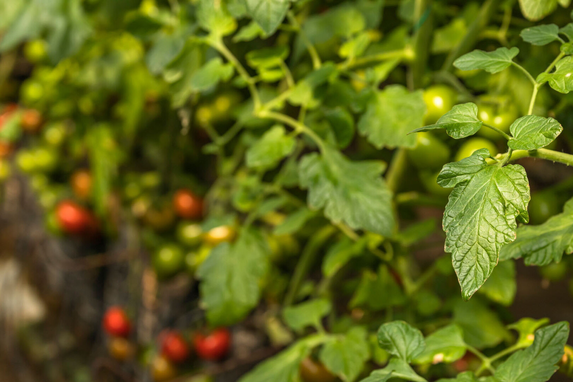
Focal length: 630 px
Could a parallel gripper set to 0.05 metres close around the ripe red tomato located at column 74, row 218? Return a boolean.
True
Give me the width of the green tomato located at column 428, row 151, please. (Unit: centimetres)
2.9 centimetres.
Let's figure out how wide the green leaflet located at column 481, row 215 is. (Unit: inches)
1.6 inches.
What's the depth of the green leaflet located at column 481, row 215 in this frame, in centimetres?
30.8 centimetres.
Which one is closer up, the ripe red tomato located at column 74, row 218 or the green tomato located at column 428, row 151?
The green tomato.
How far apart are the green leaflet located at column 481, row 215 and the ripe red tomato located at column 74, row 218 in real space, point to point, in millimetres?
604 millimetres.
